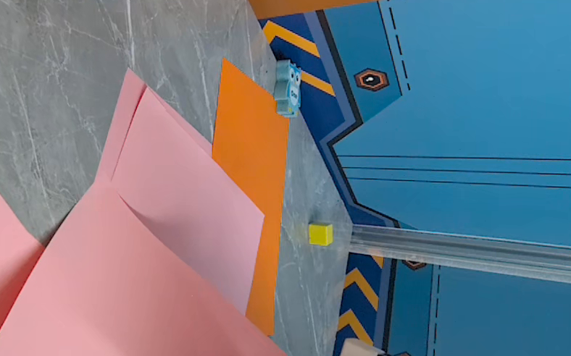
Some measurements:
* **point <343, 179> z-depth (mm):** 988
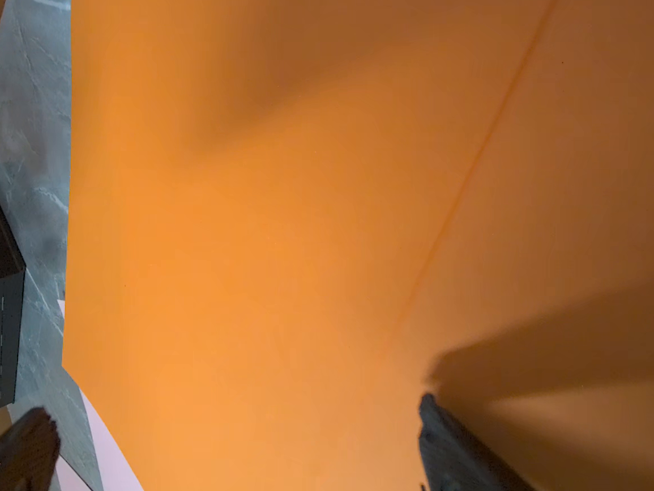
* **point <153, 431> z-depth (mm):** 216
